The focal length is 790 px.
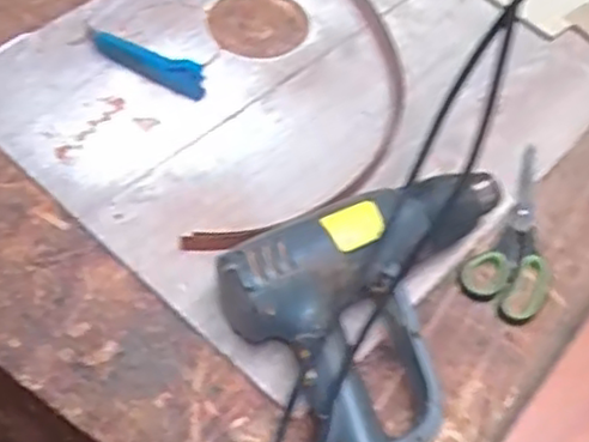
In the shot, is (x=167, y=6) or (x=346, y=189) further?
(x=167, y=6)

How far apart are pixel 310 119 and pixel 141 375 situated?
0.30 meters

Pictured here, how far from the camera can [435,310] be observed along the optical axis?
65.6cm

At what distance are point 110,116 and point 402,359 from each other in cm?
36.4

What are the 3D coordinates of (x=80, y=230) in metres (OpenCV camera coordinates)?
(-0.186, 0.008, 0.680)

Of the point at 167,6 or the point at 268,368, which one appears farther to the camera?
the point at 167,6

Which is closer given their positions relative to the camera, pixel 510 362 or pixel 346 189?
pixel 510 362

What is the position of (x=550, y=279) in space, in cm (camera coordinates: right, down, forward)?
(21.7, 5.0, 67.5)

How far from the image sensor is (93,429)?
0.57 m

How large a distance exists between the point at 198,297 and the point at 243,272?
86 mm

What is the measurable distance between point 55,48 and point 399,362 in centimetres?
48.2

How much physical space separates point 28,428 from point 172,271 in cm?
77.9

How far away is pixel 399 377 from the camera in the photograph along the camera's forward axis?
62.0 cm

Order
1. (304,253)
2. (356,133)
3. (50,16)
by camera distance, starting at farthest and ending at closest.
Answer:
(50,16), (356,133), (304,253)

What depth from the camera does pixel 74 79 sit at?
0.78m

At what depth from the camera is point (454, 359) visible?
0.63 meters

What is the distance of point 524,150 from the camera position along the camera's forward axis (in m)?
0.76

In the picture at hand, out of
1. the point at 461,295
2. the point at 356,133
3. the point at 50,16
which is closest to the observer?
the point at 461,295

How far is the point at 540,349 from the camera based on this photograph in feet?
2.10

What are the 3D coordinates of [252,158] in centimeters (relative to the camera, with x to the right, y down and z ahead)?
(-3.9, -5.7, 72.1)

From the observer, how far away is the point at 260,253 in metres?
0.59

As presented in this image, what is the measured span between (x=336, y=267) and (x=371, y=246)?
30 millimetres

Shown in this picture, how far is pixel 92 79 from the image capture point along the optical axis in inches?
30.84
